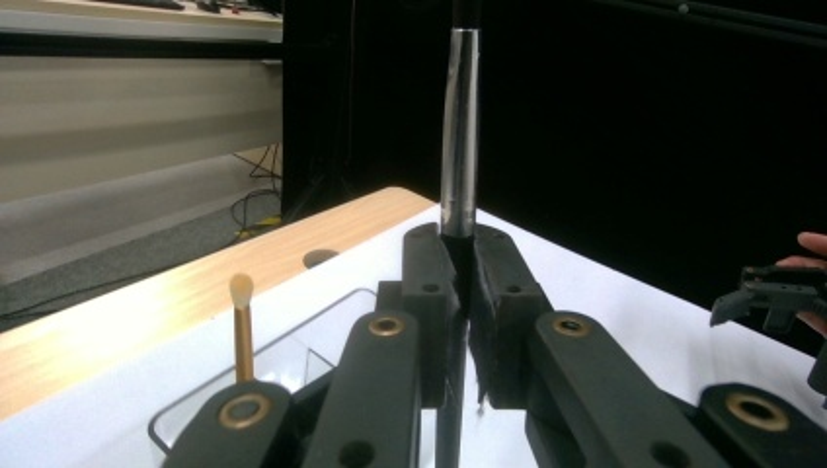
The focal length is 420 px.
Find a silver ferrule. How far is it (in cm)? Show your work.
Pixel: (461, 131)
Edge pixels: (458, 237), (461, 30)
Size in the image = √((461 - 458)² + (237 - 30)²) = 207 px
Physical size ≈ 4.4 cm
Distance from the camera = focal length × physical size / size in the image = 420 × 4.4 / 207 = 8.9 cm
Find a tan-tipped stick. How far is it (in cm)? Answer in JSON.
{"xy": [242, 281], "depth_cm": 18.1}
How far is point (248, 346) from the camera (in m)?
0.181
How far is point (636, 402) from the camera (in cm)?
5.4
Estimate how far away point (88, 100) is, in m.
1.167
